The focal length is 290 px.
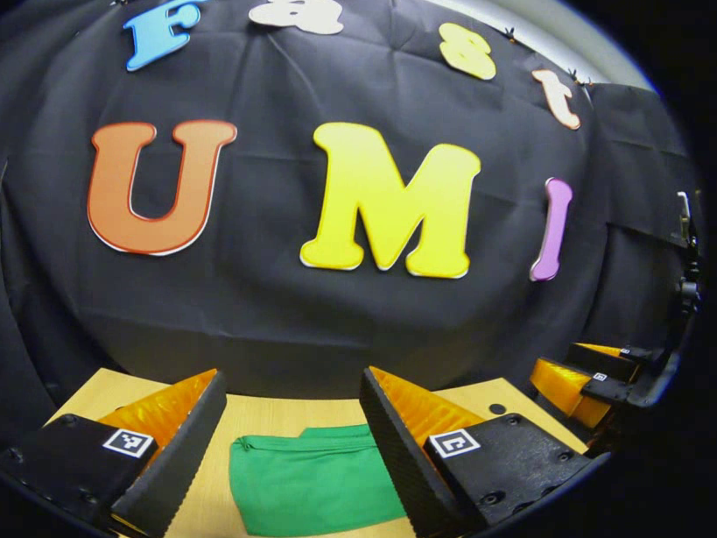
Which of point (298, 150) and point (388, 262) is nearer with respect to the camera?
point (298, 150)

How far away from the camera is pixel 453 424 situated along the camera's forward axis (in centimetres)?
8.3

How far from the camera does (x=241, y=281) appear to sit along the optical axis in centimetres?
43.8

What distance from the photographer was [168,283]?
0.40m

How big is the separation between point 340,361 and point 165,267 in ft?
1.26

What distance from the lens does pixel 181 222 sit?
0.39m

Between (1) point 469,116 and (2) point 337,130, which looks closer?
(2) point 337,130

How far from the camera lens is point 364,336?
516 mm

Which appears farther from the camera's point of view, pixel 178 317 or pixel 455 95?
pixel 455 95

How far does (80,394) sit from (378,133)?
823 mm

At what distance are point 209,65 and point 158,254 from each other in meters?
0.43

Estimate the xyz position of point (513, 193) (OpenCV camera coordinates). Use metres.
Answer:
(0.355, -0.182, 0.538)

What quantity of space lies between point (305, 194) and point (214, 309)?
0.28 meters

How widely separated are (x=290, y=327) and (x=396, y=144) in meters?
0.42

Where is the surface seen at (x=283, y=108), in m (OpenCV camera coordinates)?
(-0.116, -0.319, 0.401)

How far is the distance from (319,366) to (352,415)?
0.478ft

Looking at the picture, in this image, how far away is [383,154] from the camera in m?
0.46

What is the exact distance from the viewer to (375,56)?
0.42 meters

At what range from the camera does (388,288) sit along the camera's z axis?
1.658ft

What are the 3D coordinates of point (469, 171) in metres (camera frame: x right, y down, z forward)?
(0.232, -0.214, 0.501)

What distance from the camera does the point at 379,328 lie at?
20.43 inches
